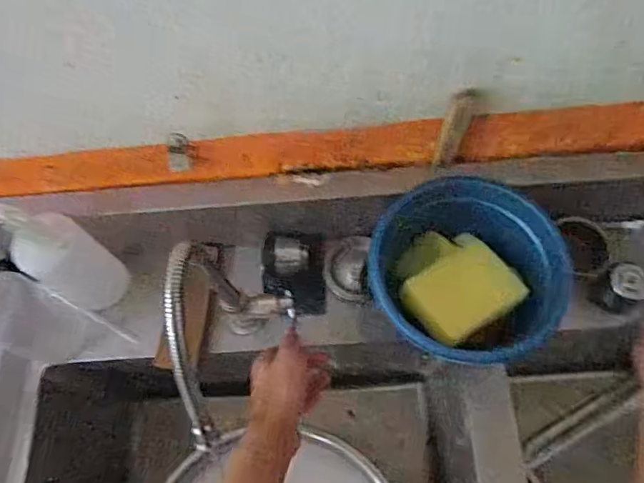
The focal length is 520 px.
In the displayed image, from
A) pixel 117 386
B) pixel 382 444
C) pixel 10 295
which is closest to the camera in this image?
pixel 10 295

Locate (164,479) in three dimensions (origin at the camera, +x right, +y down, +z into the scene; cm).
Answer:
(-20.8, 31.3, 69.0)

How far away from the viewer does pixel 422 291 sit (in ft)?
1.746

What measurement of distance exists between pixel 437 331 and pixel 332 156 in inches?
8.45

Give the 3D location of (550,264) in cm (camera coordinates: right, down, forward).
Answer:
(23.2, 2.4, 53.2)

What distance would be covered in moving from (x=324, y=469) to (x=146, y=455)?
1.147ft

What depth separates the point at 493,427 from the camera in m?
0.625

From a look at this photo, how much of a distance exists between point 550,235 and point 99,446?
1.882ft

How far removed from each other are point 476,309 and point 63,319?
0.465 meters

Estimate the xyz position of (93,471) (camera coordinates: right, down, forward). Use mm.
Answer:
(-274, 277, 630)

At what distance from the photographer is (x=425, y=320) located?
0.519 metres

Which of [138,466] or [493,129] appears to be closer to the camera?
[493,129]

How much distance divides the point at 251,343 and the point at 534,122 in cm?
40.8

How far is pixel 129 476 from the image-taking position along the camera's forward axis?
0.656 metres

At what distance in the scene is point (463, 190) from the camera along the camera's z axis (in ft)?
1.872

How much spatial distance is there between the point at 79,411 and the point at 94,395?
24 mm

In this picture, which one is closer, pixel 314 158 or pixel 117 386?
pixel 314 158

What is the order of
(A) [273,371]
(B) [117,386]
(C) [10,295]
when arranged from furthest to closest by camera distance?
1. (B) [117,386]
2. (C) [10,295]
3. (A) [273,371]

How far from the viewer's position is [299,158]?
564 mm

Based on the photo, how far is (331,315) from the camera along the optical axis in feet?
2.123

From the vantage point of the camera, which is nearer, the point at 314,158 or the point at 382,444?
the point at 314,158

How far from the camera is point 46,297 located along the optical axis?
1.949 feet

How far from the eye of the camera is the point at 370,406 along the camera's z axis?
2.851 feet
